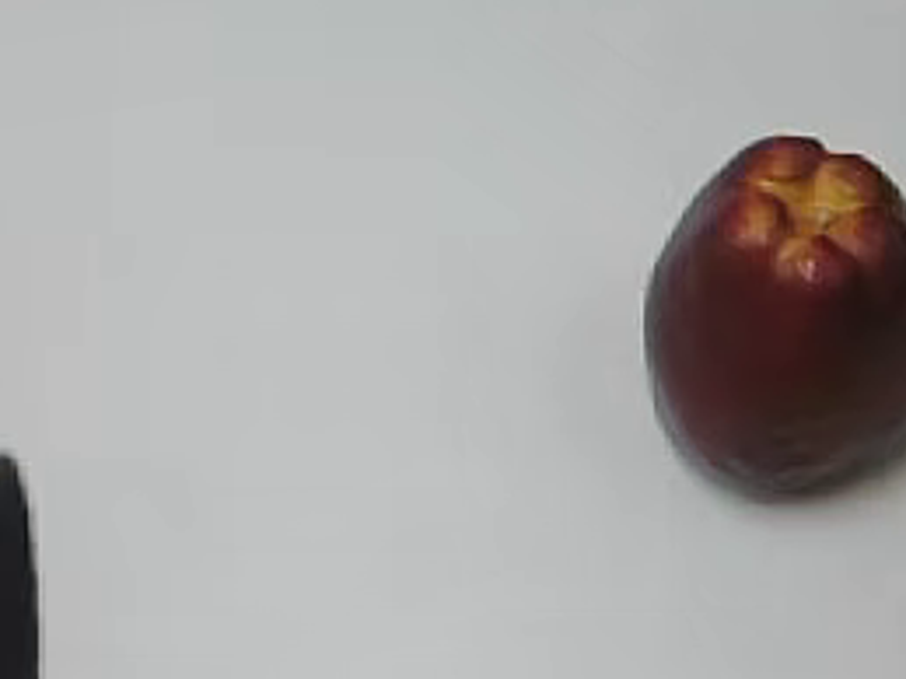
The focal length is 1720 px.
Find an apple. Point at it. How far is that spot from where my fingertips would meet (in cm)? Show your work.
Where the fingertips would meet: at (470, 575), depth ≈ 12.0 cm
Apple: at (788, 316), depth ≈ 38.7 cm
Ahead = object depth - fingertip depth = 38.7 - 12.0 = 26.7 cm
Right of the fingertips ≈ 7.7 cm
Down from the fingertips ≈ 1.2 cm
Straight-line distance = sqrt(ahead^2 + right^2 + down^2) = sqrt(26.7^2 + 7.7^2 + 1.2^2) = 27.8 cm
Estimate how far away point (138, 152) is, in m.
0.51
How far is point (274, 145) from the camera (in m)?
0.50
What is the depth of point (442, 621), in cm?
42.1
